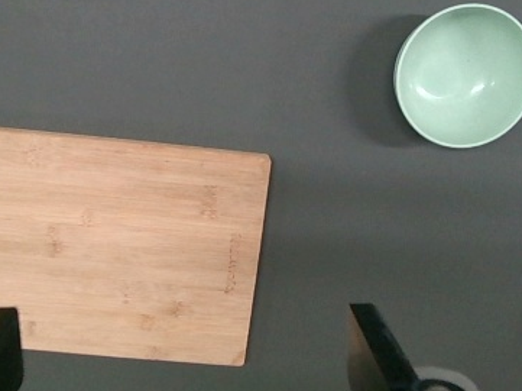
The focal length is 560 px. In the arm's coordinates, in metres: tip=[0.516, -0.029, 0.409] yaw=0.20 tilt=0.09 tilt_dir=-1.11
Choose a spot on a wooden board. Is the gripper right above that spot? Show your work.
Wooden board: at (101, 242)
Where the gripper would land: (202, 121)
Offset right in the picture ≈ -0.108 m
Offset up in the picture ≈ -0.123 m
Picture right, in the arm's axes = (cos(yaw), sin(yaw)) = (cos(0.20), sin(0.20)) = (0.980, 0.199)
Picture up, in the arm's axes = (-sin(yaw), cos(yaw)) = (-0.199, 0.980)
Move = offset right * picture right + offset up * picture up = -0.108 * (0.980, 0.199) + (-0.123) * (-0.199, 0.980) = (-0.081, -0.142) m
Target = tip + move = (0.516, -0.029) + (-0.081, -0.142) = (0.435, -0.171) m
Distance to move = sqrt((-0.081)^2 + (-0.142)^2) = 0.163 m
Lined up (within 0.02 m)? 0.163 >= 0.02, so no
